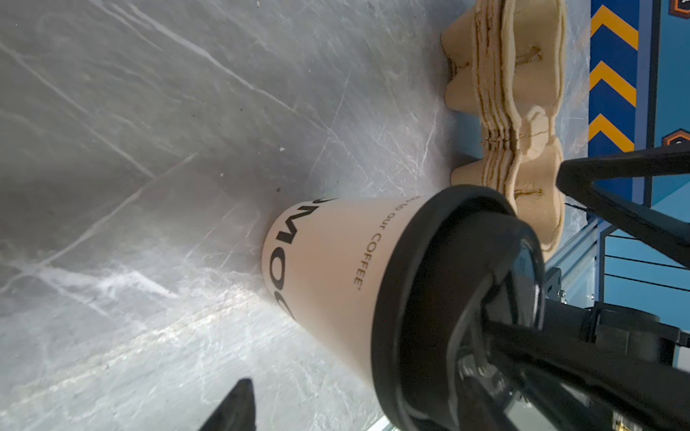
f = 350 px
Q: Estimate the distance between the camera and pixel (546,394).
A: about 11 cm
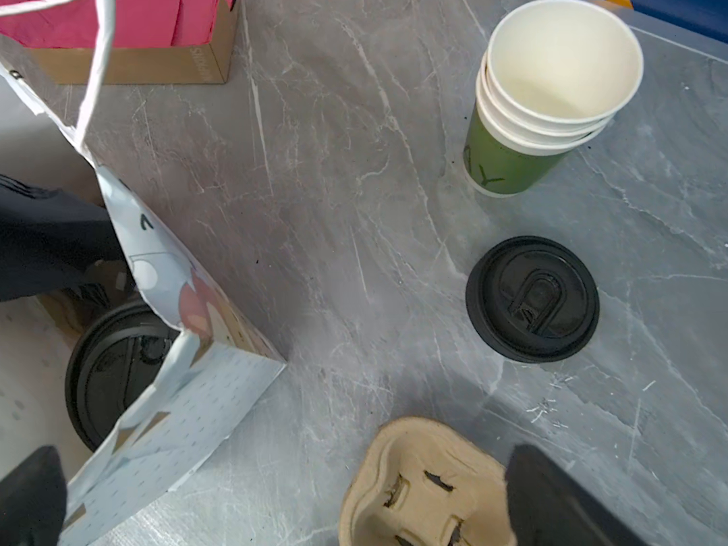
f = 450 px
Q: Estimate the distance between the camera and pixel (605,453).
A: about 38 cm
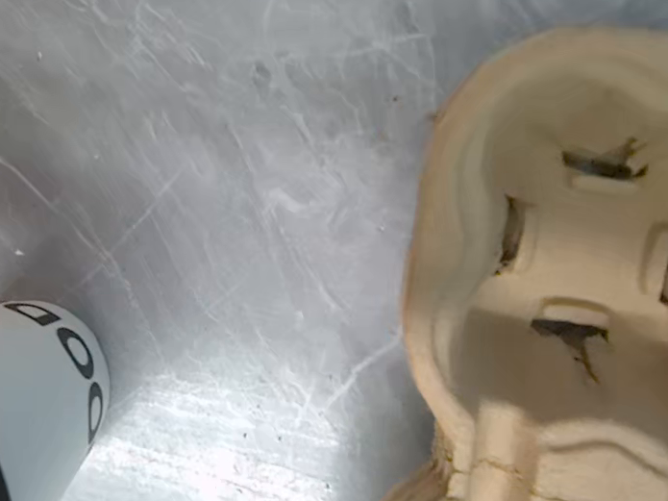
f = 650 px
Q: Estimate the distance between the camera and pixel (580,228).
A: about 20 cm
